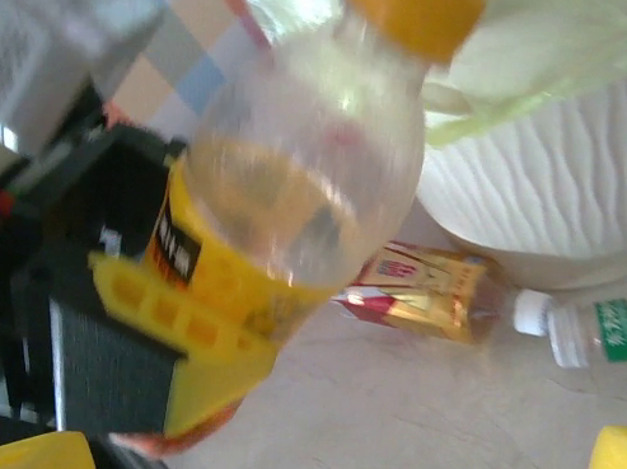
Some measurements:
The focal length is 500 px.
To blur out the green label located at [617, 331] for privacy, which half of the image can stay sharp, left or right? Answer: left
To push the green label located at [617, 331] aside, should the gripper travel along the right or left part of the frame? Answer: right
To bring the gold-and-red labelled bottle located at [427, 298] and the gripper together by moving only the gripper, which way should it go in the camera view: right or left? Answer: right
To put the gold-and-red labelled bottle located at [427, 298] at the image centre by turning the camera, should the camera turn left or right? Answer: right
